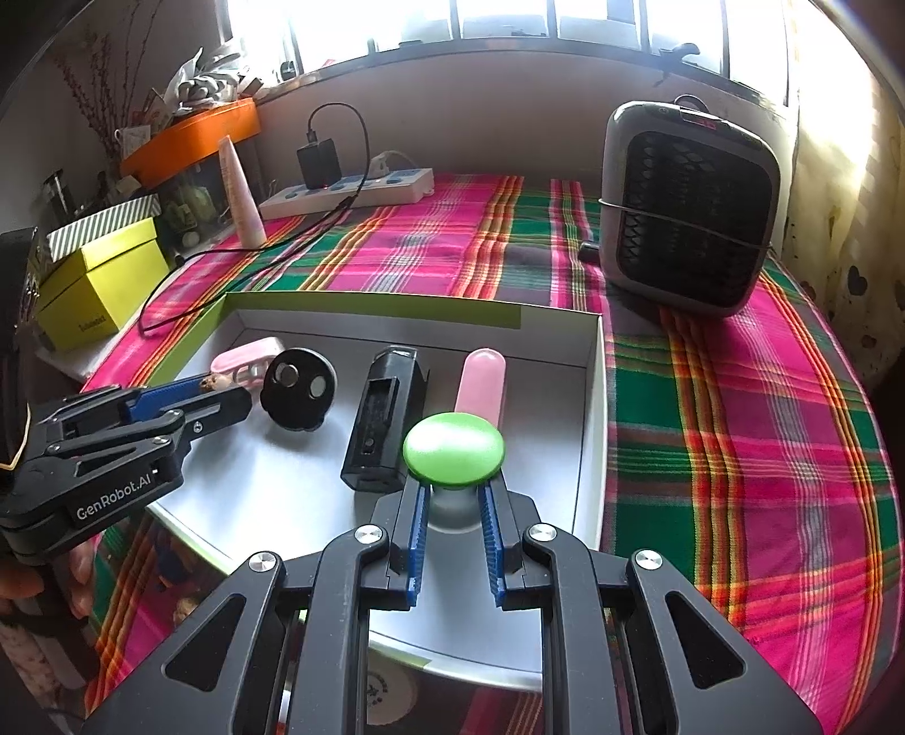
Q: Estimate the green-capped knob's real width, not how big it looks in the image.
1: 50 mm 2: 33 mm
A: 2
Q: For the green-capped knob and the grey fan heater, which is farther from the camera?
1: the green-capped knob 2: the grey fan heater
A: 2
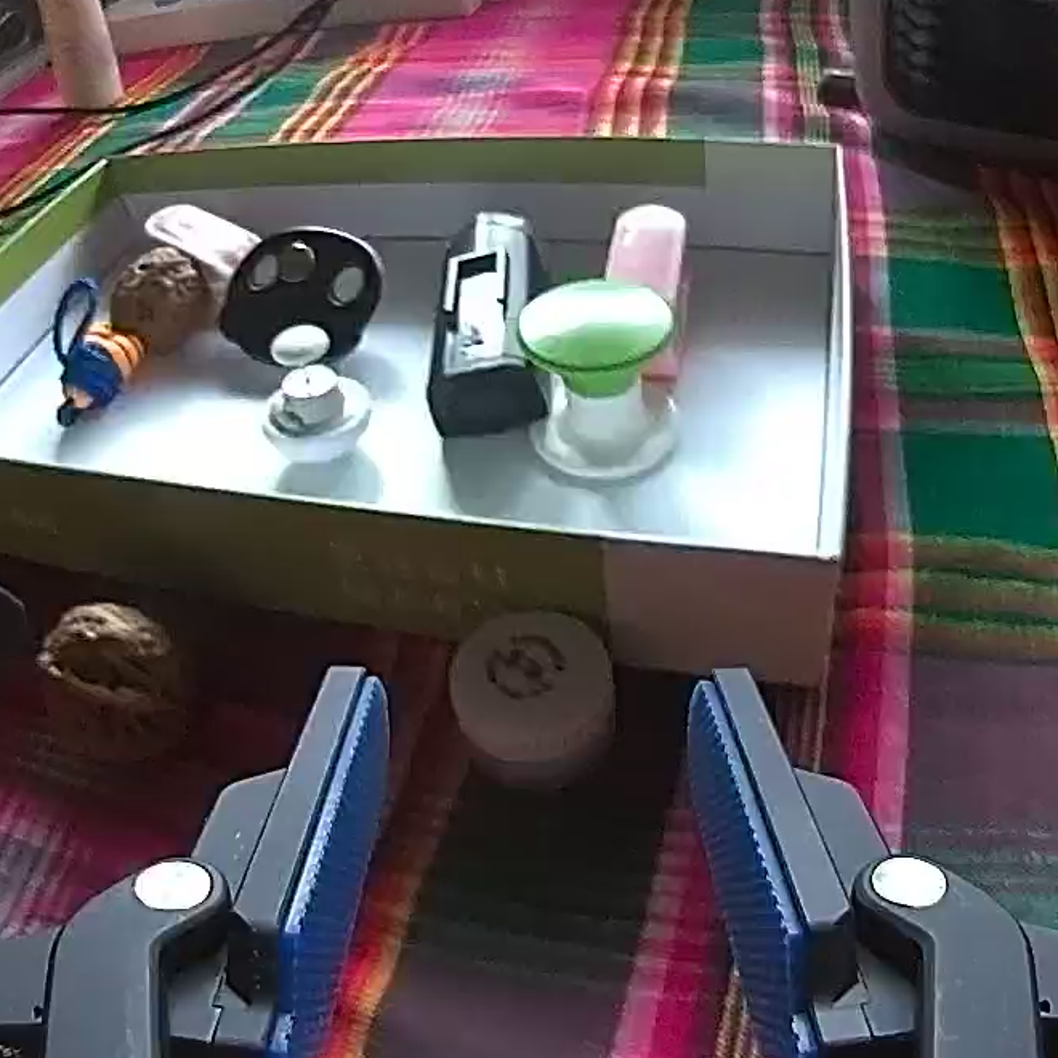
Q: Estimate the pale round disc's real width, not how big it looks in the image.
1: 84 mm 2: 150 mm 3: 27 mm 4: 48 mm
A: 3
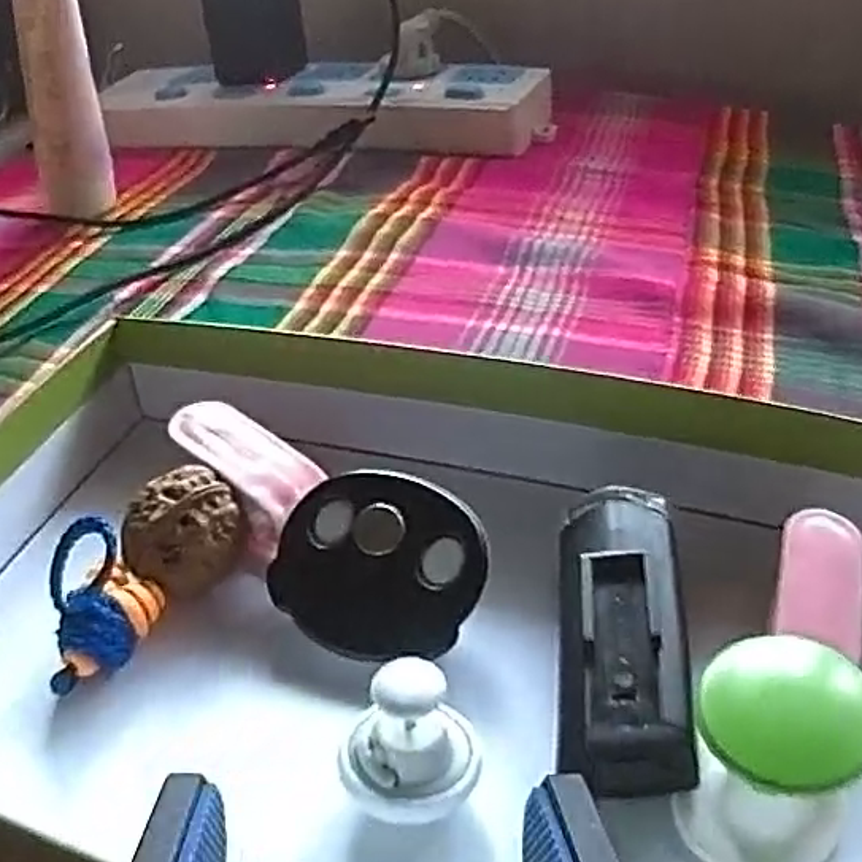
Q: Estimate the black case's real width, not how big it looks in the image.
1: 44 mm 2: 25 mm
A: 2
